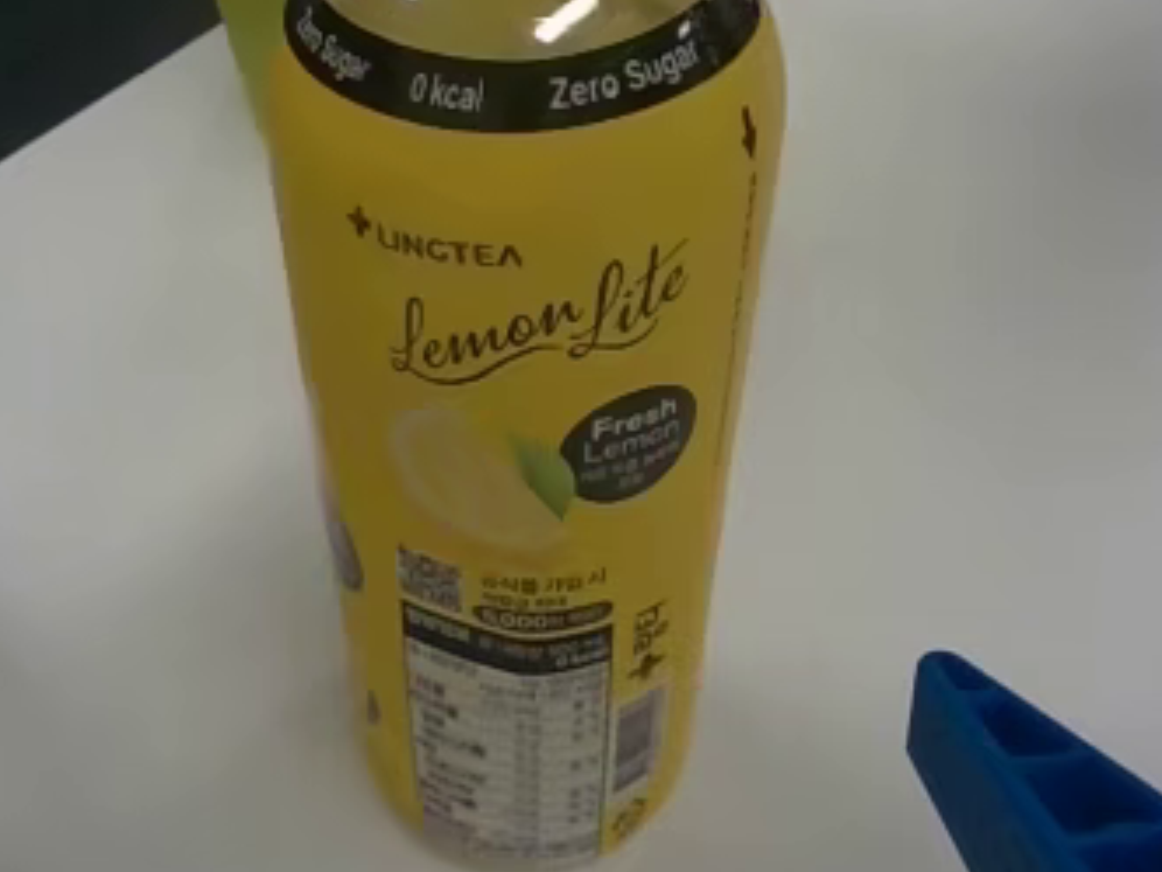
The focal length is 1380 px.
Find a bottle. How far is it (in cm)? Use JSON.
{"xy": [526, 162], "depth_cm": 14.1}
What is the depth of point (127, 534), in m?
0.311
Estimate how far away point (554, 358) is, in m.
0.156
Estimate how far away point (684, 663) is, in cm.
21.9
